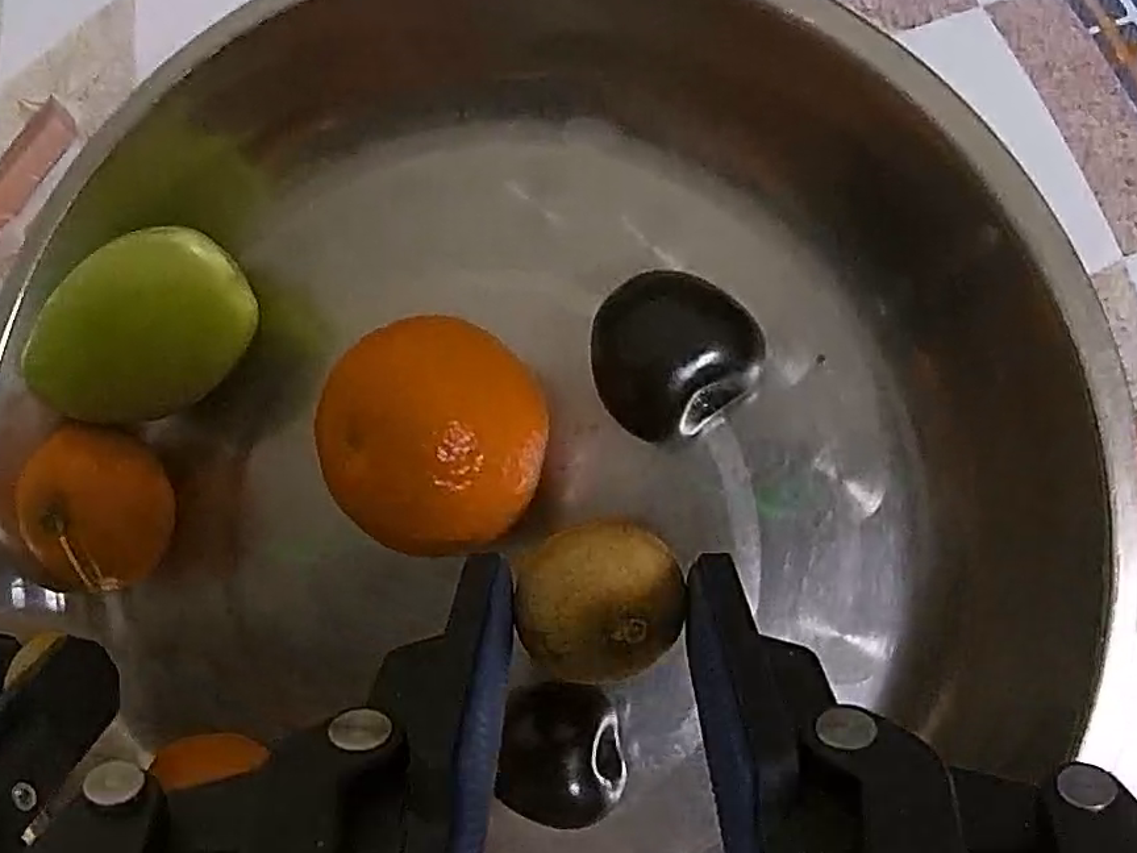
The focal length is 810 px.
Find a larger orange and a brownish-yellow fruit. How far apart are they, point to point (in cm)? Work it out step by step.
Larger orange: pixel (433, 436), depth ≈ 11.9 cm
Brownish-yellow fruit: pixel (595, 587), depth ≈ 11.6 cm
Gap across the image ≈ 3.3 cm
Depth gap = 11.9 − 11.6 = 0.3 cm
Total distance = √(gap across the image² + depth gap²) = √(3.3² + 0.3²) = 3.3 cm
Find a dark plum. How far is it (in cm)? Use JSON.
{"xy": [562, 752], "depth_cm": 12.0}
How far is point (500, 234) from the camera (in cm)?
15.7
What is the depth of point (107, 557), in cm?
13.9
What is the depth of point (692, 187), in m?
0.149
